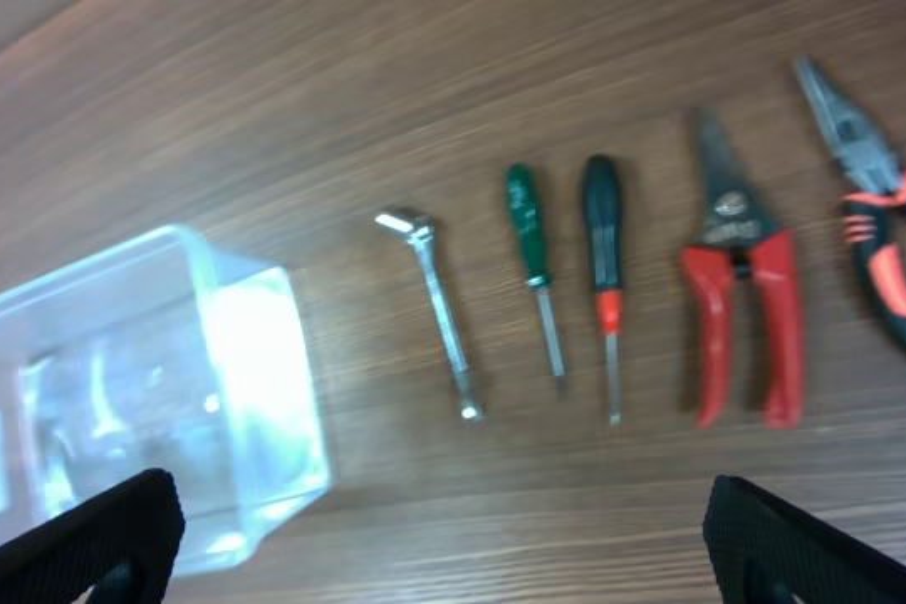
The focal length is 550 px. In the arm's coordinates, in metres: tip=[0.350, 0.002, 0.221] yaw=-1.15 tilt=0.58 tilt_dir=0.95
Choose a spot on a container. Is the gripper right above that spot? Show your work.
Container: at (124, 368)
Spot straight below the gripper: (570, 385)
Gap right in the image ≈ -0.346 m
Gap up in the image ≈ 0.001 m
Image right, in the arm's axes = (cos(yaw), sin(yaw)) = (cos(-1.15), sin(-1.15)) = (0.408, -0.913)
Image up, in the arm's axes = (-sin(yaw), cos(yaw)) = (0.913, 0.408)
Move = gap right * image right + gap up * image up = -0.346 * (0.408, -0.913) + 0.001 * (0.913, 0.408) = (-0.140, 0.316) m
Target = tip + move = (0.350, 0.002) + (-0.140, 0.316) = (0.210, 0.318) m
Distance to move = sqrt((-0.140)^2 + 0.316^2) = 0.346 m
Lined up (within 0.02 m)? 0.346 >= 0.02, so no
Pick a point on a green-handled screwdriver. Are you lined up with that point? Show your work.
Green-handled screwdriver: at (524, 207)
Spot straight below the gripper: (570, 385)
Gap right in the image ≈ -0.024 m
Gap up in the image ≈ 0.101 m
Image right, in the arm's axes = (cos(yaw), sin(yaw)) = (cos(-1.15), sin(-1.15)) = (0.408, -0.913)
Image up, in the arm's axes = (-sin(yaw), cos(yaw)) = (0.913, 0.408)
Move = gap right * image right + gap up * image up = -0.024 * (0.408, -0.913) + 0.101 * (0.913, 0.408) = (0.082, 0.063) m
Target = tip + move = (0.350, 0.002) + (0.082, 0.063) = (0.432, 0.065) m
Distance to move = sqrt(0.082^2 + 0.063^2) = 0.103 m
Lined up (within 0.02 m)? 0.103 >= 0.02, so no
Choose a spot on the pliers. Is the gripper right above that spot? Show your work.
Pliers: at (744, 249)
Spot straight below the gripper: (570, 385)
Gap right in the image ≈ 0.090 m
Gap up in the image ≈ 0.074 m
Image right, in the arm's axes = (cos(yaw), sin(yaw)) = (cos(-1.15), sin(-1.15)) = (0.408, -0.913)
Image up, in the arm's axes = (-sin(yaw), cos(yaw)) = (0.913, 0.408)
Move = gap right * image right + gap up * image up = 0.090 * (0.408, -0.913) + 0.074 * (0.913, 0.408) = (0.104, -0.052) m
Target = tip + move = (0.350, 0.002) + (0.104, -0.052) = (0.454, -0.050) m
Distance to move = sqrt(0.104^2 + (-0.052)^2) = 0.116 m
Lined up (within 0.02 m)? 0.116 >= 0.02, so no
